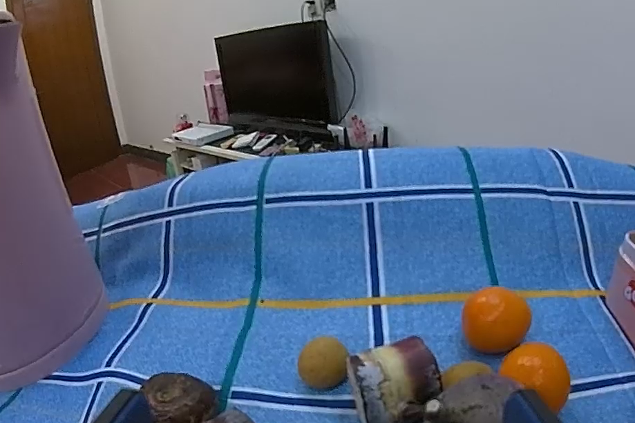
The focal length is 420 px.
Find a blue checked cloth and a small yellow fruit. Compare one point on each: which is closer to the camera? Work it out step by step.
Blue checked cloth: at (209, 270), depth ≈ 29.7 cm
Small yellow fruit: at (324, 357), depth ≈ 20.3 cm
Comparison: 20.3 < 29.7
Answer: small yellow fruit
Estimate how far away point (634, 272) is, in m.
0.200
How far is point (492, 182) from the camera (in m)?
0.288
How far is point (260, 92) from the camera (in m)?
1.867
